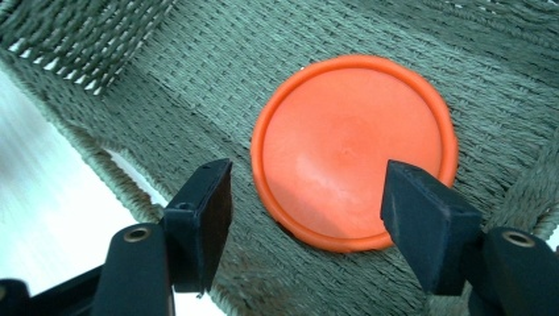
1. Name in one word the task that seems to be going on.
Grasping
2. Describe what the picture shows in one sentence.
Two black gripper fingers are positioned over a round orange disc with a raised rim, which lies on grey-green woven material with a bright white surface showing at the lower left.
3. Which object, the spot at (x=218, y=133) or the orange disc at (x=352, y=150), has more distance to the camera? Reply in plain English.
That's the spot at (x=218, y=133).
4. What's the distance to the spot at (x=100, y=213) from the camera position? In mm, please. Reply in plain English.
It's about 298 mm away.
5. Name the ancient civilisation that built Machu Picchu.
Machu Picchu was built by the Inca.
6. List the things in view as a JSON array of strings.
["orange disc with a raised rim", "grey-green woven material", "white surface", "black gripper fingers"]
